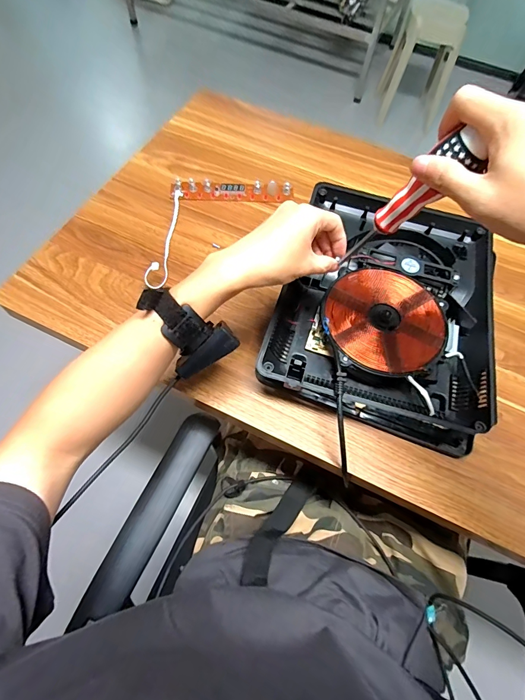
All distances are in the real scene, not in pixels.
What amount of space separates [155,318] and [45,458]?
150mm

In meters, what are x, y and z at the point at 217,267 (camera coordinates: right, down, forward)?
(-0.043, -0.078, 0.350)

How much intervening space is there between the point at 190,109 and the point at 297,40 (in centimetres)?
185.1

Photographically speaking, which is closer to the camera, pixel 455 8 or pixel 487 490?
pixel 487 490

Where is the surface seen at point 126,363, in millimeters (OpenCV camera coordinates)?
(-121, 12, 328)

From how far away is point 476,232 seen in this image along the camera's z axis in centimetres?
56.2

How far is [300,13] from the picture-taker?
1.981 meters

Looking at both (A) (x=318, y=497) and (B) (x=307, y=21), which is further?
(B) (x=307, y=21)

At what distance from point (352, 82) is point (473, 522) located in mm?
2415

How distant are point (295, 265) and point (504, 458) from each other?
349 mm

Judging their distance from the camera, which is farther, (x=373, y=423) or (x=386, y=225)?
(x=373, y=423)

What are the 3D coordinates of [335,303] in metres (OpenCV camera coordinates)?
(0.093, -0.060, 0.472)

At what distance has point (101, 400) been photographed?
12.76 inches

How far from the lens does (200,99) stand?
0.742 metres

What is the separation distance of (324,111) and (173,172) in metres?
1.997

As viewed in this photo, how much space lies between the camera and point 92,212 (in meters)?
0.582

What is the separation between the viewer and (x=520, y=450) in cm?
45.4

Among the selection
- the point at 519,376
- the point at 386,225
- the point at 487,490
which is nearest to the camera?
the point at 386,225

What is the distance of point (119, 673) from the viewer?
25.9cm

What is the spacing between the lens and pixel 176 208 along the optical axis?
603mm

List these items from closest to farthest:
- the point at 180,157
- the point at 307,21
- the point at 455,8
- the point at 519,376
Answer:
1. the point at 519,376
2. the point at 180,157
3. the point at 455,8
4. the point at 307,21

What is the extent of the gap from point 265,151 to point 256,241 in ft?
1.417

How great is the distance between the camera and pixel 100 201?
0.597 metres
